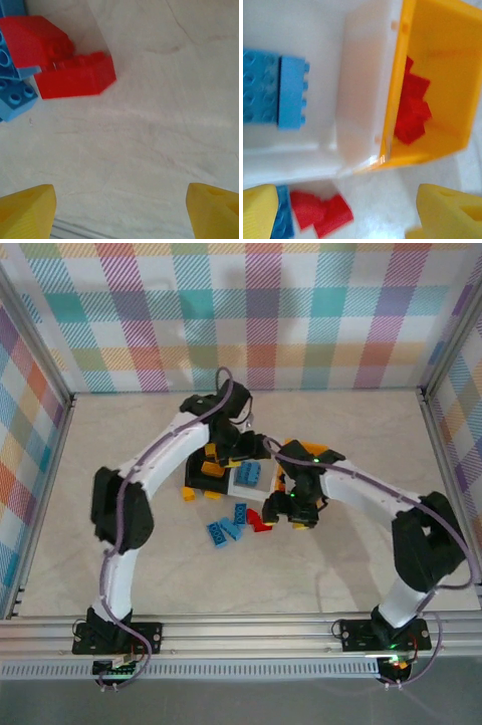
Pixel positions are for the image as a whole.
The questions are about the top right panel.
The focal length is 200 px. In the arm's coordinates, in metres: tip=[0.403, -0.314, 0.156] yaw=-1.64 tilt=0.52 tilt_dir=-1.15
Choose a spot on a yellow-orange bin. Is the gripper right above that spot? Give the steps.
Yellow-orange bin: at (443, 50)
Going straight down, the gripper lands at: (290, 129)
Offset right in the image ≈ 0.181 m
Offset up in the image ≈ 0.086 m
Image right, in the arm's axes = (cos(yaw), sin(yaw)) = (cos(-1.64), sin(-1.64)) = (-0.069, -0.998)
Image up, in the arm's axes = (-sin(yaw), cos(yaw)) = (0.998, -0.069)
Move = offset right × image right + offset up × image up = 0.181 × (-0.069, -0.998) + 0.086 × (0.998, -0.069) = (0.073, -0.187) m
Goal = tip + move = (0.403, -0.314) + (0.073, -0.187) = (0.476, -0.501) m
Length of the move = √(0.073² + (-0.187)²) = 0.201 m
Lined up (within 0.02 m)? 0.201 ≥ 0.02, so no
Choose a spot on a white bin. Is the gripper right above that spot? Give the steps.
White bin: at (288, 154)
Going straight down, the gripper lands at: (290, 129)
Offset right in the image ≈ -0.005 m
Offset up in the image ≈ -0.025 m
Image right, in the arm's axes = (cos(yaw), sin(yaw)) = (cos(-1.64), sin(-1.64)) = (-0.069, -0.998)
Image up, in the arm's axes = (-sin(yaw), cos(yaw)) = (0.998, -0.069)
Move = offset right × image right + offset up × image up = -0.005 × (-0.069, -0.998) + (-0.025) × (0.998, -0.069) = (-0.025, 0.007) m
Goal = tip + move = (0.403, -0.314) + (-0.025, 0.007) = (0.378, -0.307) m
Length of the move = √((-0.025)² + 0.007²) = 0.026 m
Lined up (within 0.02 m)? 0.026 ≥ 0.02, so no
